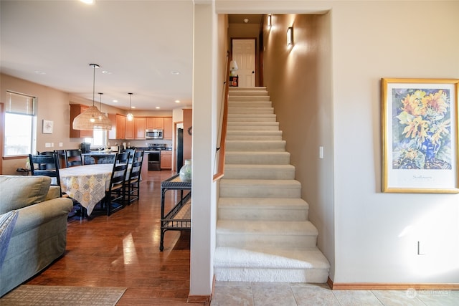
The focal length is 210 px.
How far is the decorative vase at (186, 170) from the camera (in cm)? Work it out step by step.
Opposite edges: (186, 159), (186, 182)
Actual span: about 27.3 cm
Span in pixels = 182 - 159 = 23 px
Depth = focal length * actual span / span in pixels = 210 * 27.3 / 23 = 249.3 cm
